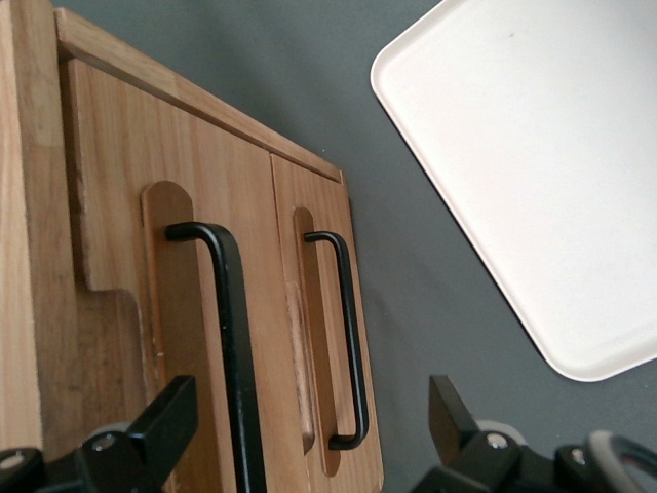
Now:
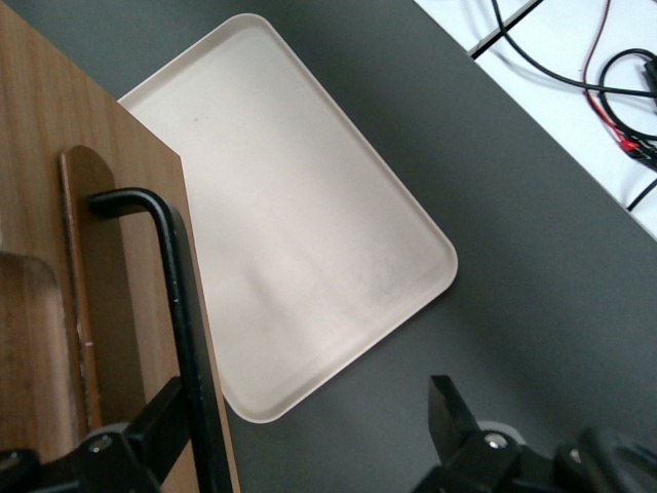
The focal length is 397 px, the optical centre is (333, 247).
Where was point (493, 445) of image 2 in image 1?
on the gripper
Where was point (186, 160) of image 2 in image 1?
[495, 85]
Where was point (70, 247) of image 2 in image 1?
moved
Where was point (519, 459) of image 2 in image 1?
on the gripper
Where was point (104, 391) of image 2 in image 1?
moved
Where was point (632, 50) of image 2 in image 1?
out of view
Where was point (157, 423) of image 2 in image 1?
on the gripper
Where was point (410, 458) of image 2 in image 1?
out of view
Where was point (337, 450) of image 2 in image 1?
out of view
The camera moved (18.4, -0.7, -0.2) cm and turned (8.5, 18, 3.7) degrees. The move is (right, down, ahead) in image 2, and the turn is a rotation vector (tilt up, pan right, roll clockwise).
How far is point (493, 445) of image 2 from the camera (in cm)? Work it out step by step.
In image 1: it moves with the camera, so can't triangulate
Depth by eye ≈ 9.3 cm
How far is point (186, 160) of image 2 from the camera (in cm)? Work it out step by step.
In image 1: (495, 85)
Lens distortion: small
Corrected for the turn = (495, 85) rotated by (-8.5, -18, -3.7) degrees = (350, 154)
Parallax in x = 350 − 186 = 164 px
Pixels from centre = 350 − 333 = 17 px
Depth = (focal length × move right − pixels from centre × move ahead) / parallax = (397 × 18.4 − 17 × (-0.2)) / 164 = (7304.8 − (-3.4)) / 164 = 7308.2 / 164 = 44.6 cm
